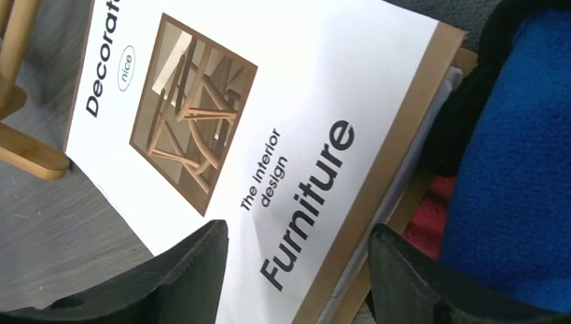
By my estimate, the surface at (302, 3) is 0.151 metres from the camera.
The scene depth at the surface at (262, 323) is 0.165 metres.
From the camera's viewpoint, the closer of the surface at (260, 254) and the surface at (546, 43) is the surface at (546, 43).
The z-distance from the camera to the surface at (470, 273) is 0.117 metres.
